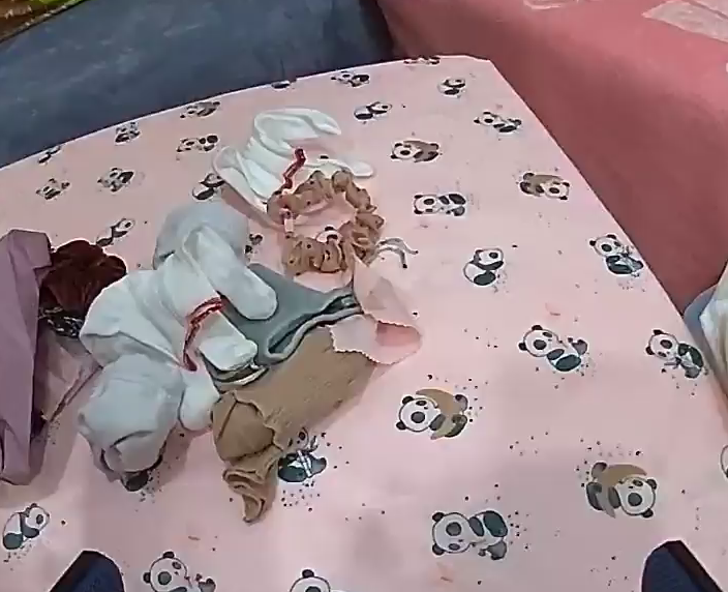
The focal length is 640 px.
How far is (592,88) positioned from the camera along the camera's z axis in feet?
1.735

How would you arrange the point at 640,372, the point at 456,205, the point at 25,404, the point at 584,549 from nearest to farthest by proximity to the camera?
the point at 584,549
the point at 25,404
the point at 640,372
the point at 456,205

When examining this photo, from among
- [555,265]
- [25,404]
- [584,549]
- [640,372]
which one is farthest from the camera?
[555,265]

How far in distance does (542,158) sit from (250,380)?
0.900ft

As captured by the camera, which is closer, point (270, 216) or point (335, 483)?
point (335, 483)

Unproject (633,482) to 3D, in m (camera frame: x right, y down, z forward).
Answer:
(0.128, 0.086, 0.274)

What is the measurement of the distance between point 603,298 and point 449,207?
122mm

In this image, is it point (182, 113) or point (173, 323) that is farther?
point (182, 113)

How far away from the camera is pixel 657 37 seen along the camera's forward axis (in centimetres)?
48.5

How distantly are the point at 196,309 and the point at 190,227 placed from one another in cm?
7.6

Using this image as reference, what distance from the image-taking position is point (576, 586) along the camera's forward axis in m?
0.245

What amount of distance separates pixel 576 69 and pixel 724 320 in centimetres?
31.3

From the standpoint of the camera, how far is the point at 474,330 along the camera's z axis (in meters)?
0.348

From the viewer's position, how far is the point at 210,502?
29.5cm

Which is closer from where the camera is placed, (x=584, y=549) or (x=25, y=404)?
(x=584, y=549)

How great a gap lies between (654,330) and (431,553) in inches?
7.01

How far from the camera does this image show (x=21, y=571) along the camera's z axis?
276 mm

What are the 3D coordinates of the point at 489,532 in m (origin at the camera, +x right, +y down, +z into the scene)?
(0.057, 0.106, 0.268)

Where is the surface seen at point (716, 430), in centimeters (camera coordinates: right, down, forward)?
(18.0, 6.5, 28.5)

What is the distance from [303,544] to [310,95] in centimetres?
39.9

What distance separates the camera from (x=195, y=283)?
319 mm

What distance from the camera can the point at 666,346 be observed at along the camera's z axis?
32.5 cm

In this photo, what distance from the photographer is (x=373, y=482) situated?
29.2 cm
